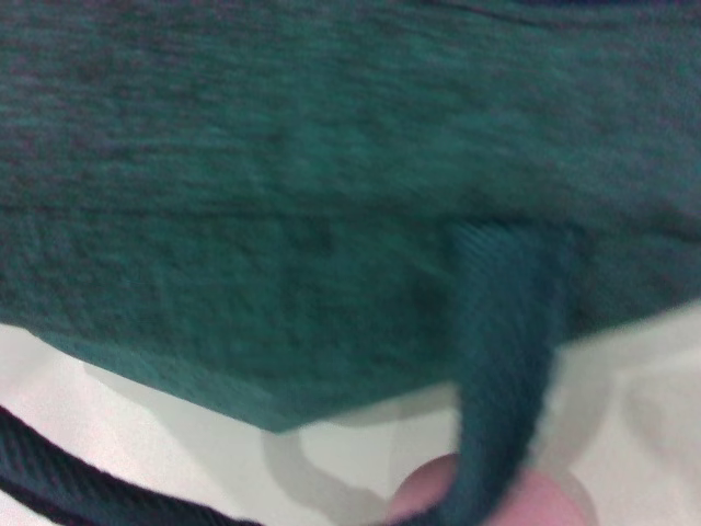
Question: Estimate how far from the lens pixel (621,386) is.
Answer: Estimated at 23.7 cm.

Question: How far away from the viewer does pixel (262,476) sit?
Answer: Approximately 24.5 cm.

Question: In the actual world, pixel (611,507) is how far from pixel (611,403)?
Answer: I'd say 3.5 cm.

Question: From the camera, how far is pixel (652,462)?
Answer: Estimated at 22.5 cm.

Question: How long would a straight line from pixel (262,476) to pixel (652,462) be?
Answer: My estimate is 13.6 cm.

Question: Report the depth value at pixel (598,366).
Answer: 24.2 cm.

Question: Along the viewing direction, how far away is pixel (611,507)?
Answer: Looks like 22.0 cm.

